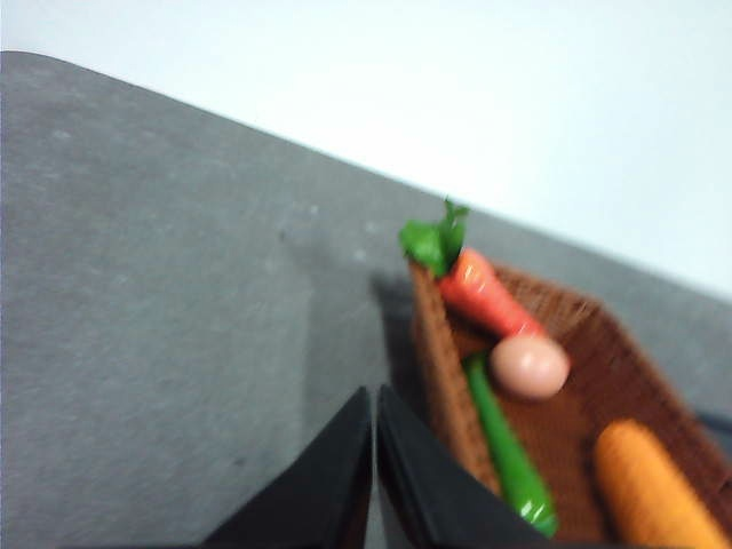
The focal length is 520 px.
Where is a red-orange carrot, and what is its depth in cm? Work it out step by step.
Location: (486, 292)
Endpoints: (474, 323), (508, 289)
Apparent span = sqrt((508 - 474)^2 + (323 - 289)^2) = 48 px
True span ≈ 3.8 cm
Distance from the camera = focal length * true span / apparent span = 520 * 3.8 / 48 = 41.2 cm
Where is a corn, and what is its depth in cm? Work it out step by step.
Location: (652, 486)
Endpoints: (615, 524), (684, 476)
Apparent span = sqrt((684 - 615)^2 + (524 - 476)^2) = 84 px
True span ≈ 5.2 cm
Distance from the camera = focal length * true span / apparent span = 520 * 5.2 / 84 = 32.2 cm
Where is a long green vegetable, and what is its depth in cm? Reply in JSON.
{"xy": [509, 452], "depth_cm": 28.0}
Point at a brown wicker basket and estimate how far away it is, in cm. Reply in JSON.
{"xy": [432, 355], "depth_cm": 30.7}
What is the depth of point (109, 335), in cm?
30.0
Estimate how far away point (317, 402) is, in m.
0.320
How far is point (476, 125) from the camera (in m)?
0.764
